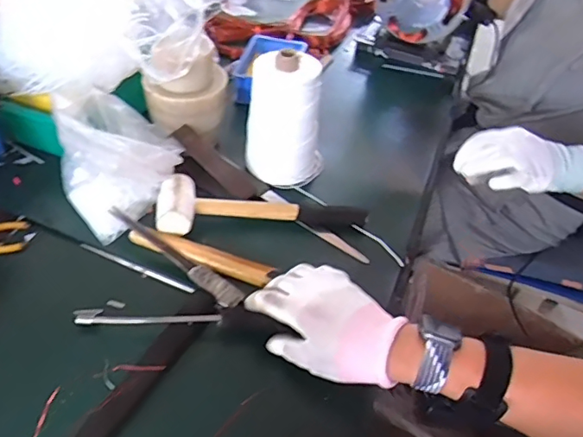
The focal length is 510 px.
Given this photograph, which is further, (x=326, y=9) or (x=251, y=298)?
(x=326, y=9)

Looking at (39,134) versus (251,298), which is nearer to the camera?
(251,298)

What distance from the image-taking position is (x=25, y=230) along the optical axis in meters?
0.618

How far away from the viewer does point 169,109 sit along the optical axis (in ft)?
2.218

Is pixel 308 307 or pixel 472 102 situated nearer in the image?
pixel 308 307

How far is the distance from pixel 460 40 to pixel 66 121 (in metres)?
0.788

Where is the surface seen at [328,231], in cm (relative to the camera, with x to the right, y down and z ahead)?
(4.6, 1.7, 65.5)

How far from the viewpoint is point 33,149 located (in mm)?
720

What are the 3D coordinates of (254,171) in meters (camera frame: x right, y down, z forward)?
(-0.052, -0.066, 0.713)

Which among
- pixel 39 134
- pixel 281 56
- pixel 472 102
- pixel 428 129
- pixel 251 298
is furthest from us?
pixel 472 102

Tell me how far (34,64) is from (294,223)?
0.406 metres

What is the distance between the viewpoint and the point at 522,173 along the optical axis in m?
0.659

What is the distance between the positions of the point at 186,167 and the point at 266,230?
0.135 m

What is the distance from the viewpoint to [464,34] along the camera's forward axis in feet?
3.480

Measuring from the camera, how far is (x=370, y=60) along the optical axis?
100.2 cm

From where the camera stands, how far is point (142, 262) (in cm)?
60.2

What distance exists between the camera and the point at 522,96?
932 mm

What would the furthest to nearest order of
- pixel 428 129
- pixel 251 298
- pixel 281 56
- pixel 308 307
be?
1. pixel 428 129
2. pixel 281 56
3. pixel 251 298
4. pixel 308 307

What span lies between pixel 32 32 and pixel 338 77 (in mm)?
533

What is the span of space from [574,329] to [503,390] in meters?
0.768

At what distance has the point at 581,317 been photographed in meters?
1.071

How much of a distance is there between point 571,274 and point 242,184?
2.405ft

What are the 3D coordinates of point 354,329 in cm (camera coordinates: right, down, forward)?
(5.5, 9.8, 45.8)
